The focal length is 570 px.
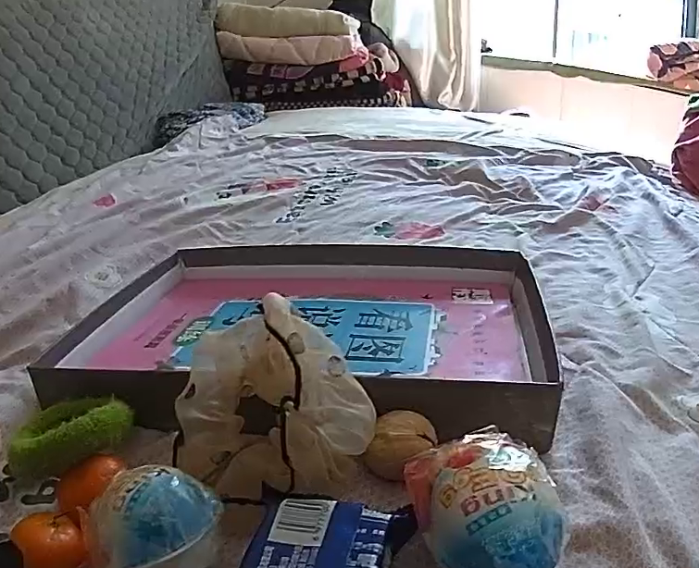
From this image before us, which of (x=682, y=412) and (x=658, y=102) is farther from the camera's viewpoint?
(x=658, y=102)

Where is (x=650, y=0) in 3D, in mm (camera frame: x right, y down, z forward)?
(1827, -1969, 2983)

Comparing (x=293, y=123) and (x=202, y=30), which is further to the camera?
(x=202, y=30)

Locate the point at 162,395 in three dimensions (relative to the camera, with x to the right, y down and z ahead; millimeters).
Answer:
(-99, 55, 285)

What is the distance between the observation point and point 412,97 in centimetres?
262.1

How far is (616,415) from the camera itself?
277 mm

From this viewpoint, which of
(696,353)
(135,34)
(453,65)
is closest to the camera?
(696,353)

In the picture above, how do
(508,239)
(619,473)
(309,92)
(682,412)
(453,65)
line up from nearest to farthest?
1. (619,473)
2. (682,412)
3. (508,239)
4. (309,92)
5. (453,65)

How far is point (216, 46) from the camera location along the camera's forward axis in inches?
75.15

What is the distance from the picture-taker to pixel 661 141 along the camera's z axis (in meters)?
2.721

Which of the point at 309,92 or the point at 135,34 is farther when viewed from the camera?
the point at 309,92

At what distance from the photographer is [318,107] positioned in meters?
2.056

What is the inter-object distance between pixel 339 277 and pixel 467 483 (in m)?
0.314

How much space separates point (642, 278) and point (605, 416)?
274 millimetres

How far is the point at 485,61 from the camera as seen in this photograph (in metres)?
2.798

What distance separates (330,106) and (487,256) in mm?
1725

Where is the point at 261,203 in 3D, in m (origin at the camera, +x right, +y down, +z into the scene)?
(-0.109, -0.103, 0.708)

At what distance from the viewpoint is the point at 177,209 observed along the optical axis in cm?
71.1

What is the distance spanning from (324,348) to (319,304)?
0.214 meters

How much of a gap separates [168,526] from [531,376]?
22.5cm

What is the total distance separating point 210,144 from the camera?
1.132 meters

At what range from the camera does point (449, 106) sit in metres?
2.666

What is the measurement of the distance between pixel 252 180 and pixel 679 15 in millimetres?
3515
